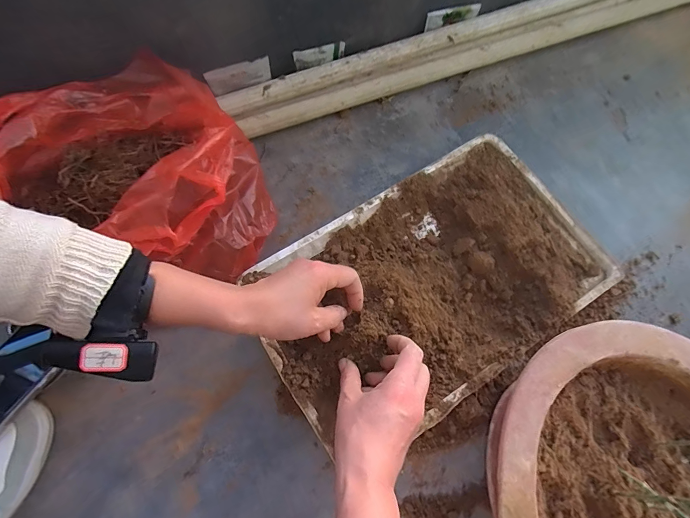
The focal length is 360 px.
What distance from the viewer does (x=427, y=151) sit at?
1.669 feet

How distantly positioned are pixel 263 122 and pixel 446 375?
38.9cm

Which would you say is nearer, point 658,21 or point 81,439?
point 81,439

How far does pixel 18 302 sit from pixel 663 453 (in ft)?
1.56

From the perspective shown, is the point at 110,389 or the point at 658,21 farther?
the point at 658,21

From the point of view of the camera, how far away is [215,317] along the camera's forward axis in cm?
27.6

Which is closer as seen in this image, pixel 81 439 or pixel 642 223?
pixel 81 439

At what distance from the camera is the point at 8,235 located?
0.21 meters

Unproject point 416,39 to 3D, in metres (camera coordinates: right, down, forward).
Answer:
(0.100, -0.307, 0.500)

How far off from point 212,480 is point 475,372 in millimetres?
301

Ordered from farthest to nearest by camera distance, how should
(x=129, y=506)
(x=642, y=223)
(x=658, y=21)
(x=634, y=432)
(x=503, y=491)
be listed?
(x=658, y=21) → (x=642, y=223) → (x=129, y=506) → (x=634, y=432) → (x=503, y=491)

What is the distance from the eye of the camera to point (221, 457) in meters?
0.38

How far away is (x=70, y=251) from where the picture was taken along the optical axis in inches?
8.90

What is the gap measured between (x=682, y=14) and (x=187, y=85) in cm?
77.0

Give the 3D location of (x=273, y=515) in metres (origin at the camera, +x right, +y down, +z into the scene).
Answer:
(-0.073, 0.263, 0.367)

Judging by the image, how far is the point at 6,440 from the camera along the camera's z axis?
345 millimetres

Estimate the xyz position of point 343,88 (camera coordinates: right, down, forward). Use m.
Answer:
(-0.003, -0.237, 0.498)

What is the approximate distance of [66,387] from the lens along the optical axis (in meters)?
0.40

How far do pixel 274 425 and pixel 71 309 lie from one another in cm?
24.4

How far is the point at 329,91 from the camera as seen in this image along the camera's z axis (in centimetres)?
49.4

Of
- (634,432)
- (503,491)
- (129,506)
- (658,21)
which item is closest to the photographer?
(503,491)

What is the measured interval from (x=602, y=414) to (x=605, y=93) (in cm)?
48.2

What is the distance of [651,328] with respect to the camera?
1.001 ft
